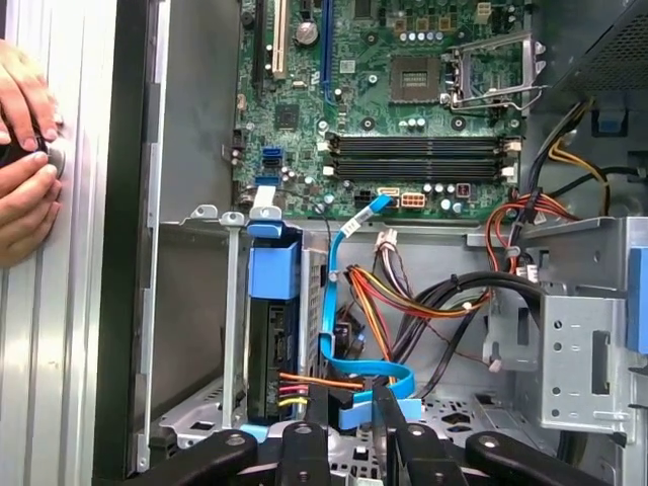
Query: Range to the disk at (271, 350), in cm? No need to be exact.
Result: 21 cm.
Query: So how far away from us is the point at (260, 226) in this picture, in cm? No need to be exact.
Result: About 20 cm.
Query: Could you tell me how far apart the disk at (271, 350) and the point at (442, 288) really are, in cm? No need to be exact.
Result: It's about 14 cm.
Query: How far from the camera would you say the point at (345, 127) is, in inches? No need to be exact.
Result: Approximately 14 in.
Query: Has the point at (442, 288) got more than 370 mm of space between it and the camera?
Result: nope
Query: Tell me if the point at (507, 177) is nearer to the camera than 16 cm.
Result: nope
